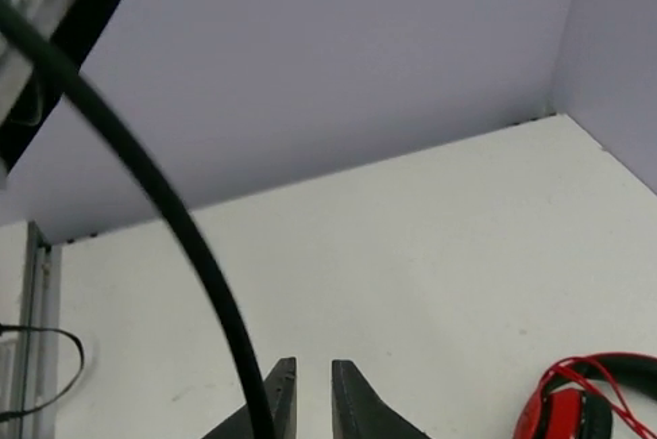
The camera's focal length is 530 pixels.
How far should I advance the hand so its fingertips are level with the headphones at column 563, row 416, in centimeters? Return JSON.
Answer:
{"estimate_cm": 9.5}
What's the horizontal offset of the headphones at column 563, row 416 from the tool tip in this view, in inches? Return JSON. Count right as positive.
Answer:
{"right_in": 6.9}
